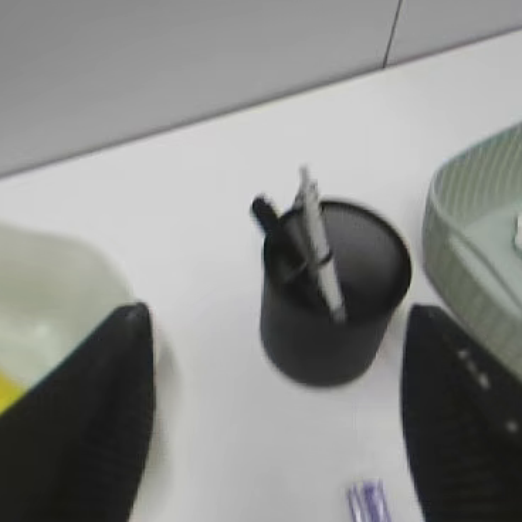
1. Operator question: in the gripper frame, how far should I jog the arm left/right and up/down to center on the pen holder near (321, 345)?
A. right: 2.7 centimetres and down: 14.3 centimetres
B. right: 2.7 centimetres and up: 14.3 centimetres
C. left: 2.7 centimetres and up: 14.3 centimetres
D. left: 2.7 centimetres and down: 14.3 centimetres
A.
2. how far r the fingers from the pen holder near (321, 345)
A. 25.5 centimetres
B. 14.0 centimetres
A.
